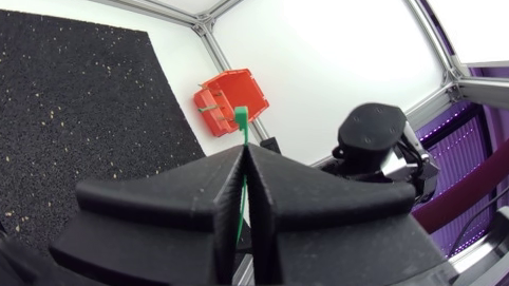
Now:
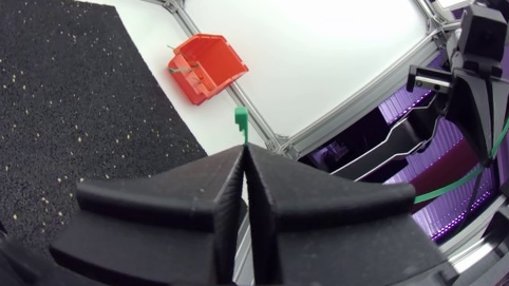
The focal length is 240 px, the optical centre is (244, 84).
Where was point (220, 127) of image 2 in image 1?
hidden
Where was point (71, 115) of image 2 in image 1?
[107, 152]
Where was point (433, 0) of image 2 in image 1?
[453, 54]
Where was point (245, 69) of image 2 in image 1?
[266, 104]
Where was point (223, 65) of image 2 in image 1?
[246, 99]
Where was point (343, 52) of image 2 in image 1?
[360, 96]
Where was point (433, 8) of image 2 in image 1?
[451, 62]
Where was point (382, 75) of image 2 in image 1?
hidden
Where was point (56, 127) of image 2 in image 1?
[94, 164]
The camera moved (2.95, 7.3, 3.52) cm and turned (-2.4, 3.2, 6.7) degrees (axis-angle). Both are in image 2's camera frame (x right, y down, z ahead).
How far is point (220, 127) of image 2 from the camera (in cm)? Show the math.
Same point in image 1: hidden, so can't triangulate
Estimated depth ≈ 64.9 cm
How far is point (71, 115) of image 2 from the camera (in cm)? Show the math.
Same point in image 1: (107, 152)
Lens distortion: too large to triangulate
Estimated depth ≈ 27.3 cm
